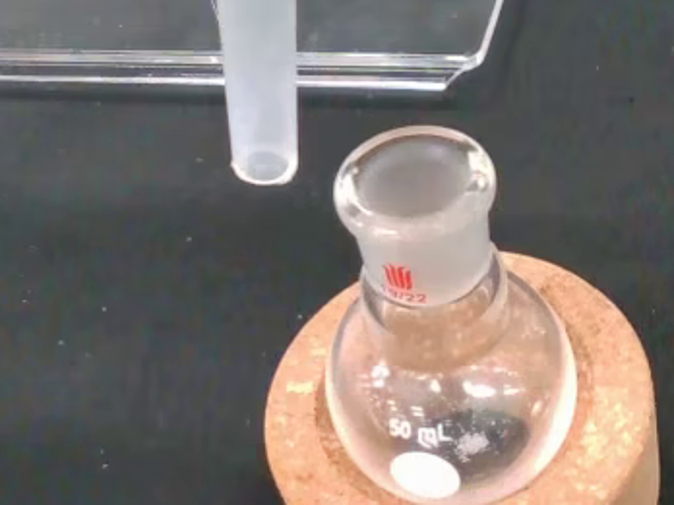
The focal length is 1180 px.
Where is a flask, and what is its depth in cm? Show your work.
Position in the image: (446, 349)
Edges: (341, 319), (560, 319)
Size in pixels = 560 - 341 = 219 px
Real size ≈ 4.2 cm
Distance = focal length * real size / size in pixels = 1180 * 4.2 / 219 = 22.6 cm
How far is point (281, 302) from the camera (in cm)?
30.4
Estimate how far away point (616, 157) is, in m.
0.316
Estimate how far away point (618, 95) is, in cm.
33.3
